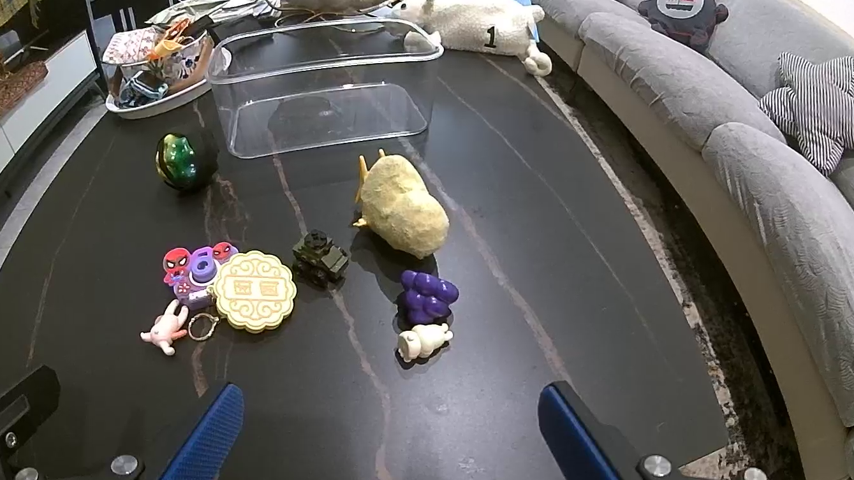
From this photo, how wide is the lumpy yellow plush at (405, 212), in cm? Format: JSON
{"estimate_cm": 5.5}
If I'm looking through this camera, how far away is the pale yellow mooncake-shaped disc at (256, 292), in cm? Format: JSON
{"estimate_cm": 25.1}
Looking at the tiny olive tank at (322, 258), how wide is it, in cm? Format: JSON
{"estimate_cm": 4.1}
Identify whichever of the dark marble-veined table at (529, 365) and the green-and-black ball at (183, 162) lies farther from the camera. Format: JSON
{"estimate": "green-and-black ball"}
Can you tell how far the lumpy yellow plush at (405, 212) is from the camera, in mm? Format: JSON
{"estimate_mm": 261}
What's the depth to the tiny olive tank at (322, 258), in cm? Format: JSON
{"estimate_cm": 26.7}
